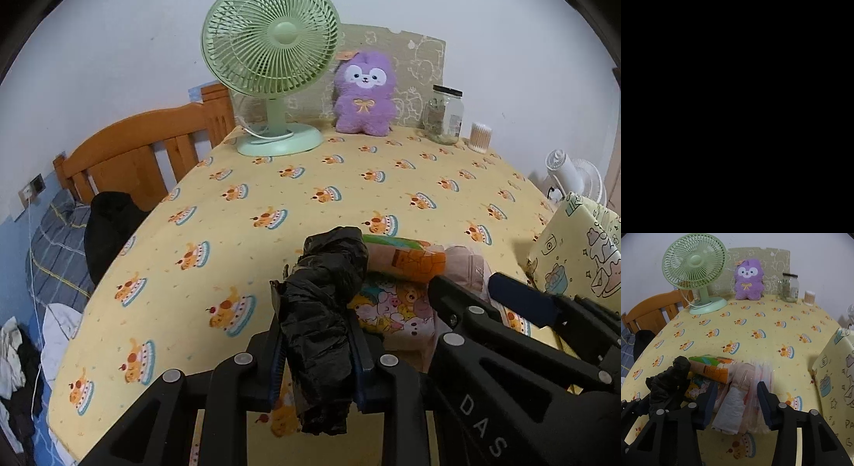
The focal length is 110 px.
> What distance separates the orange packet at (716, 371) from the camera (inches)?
5.3 inches
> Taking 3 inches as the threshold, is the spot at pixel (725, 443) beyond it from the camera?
Yes
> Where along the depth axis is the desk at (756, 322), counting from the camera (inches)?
12.1 inches
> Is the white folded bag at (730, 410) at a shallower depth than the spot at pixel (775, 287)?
Yes
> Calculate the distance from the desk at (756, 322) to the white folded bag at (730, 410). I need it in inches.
10.0 inches
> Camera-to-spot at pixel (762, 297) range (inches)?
19.8 inches
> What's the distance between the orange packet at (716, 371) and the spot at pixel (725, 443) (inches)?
3.9 inches
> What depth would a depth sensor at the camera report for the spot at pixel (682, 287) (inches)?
11.6 inches
